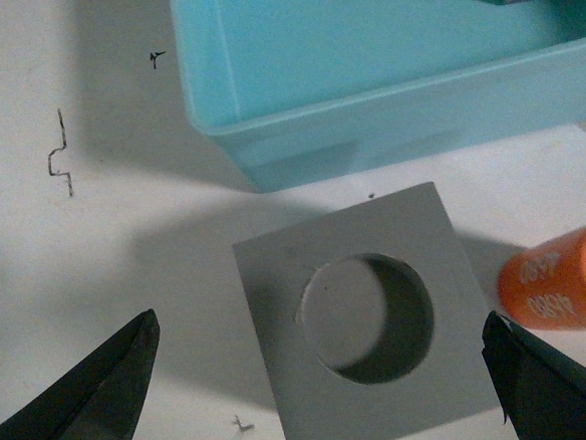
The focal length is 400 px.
Is the horizontal gap from the orange cylinder seen at column 549, row 280 to the left edge bigger than half the image width? -> yes
If the gripper must move toward the orange cylinder seen at column 549, row 280, should it shift right or left in this view? -> right
